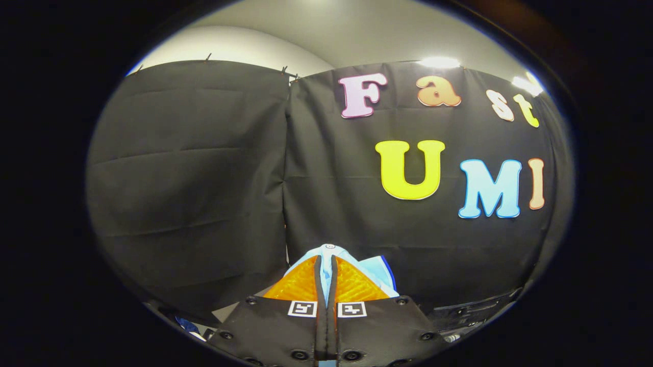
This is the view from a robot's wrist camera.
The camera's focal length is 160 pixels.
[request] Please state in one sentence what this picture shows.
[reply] The picture shows a fisheye view of a gripper with orange inner fingers at a piece of light blue fabric, in front of a black curtain bearing colorful letters.
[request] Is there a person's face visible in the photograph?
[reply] No, no person's face is visible.
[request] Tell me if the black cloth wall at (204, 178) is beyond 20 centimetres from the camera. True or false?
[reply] true
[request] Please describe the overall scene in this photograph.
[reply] The photograph is a circular wide-angle view, dark around the edges, with a black gripper bearing orange fingers and two square black-and-white markers at the bottom. Light blue fabric is visible at the fingertips. Behind it hang black curtains, the right side of which displays colorful letters reading "Fast UMI", with a pale ceiling and lights above.
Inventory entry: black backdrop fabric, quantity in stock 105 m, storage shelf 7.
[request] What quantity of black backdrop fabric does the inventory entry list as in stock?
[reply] The entry lists 105 m in stock.
